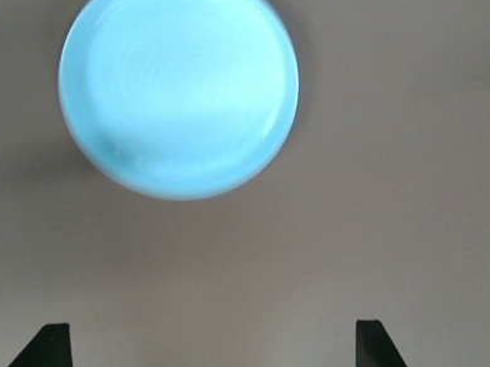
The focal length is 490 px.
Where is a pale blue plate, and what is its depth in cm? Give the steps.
Position in the image: (180, 70)
Edge pixels: (59, 81), (298, 81)
Apparent size = 298 − 59 = 239 px
True size ≈ 18.5 cm
Distance from the camera = focal length × true size ÷ apparent size = 490 × 18.5 ÷ 239 = 37.9 cm
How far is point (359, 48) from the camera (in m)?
0.381
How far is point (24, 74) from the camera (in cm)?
37.7
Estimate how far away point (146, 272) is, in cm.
46.2
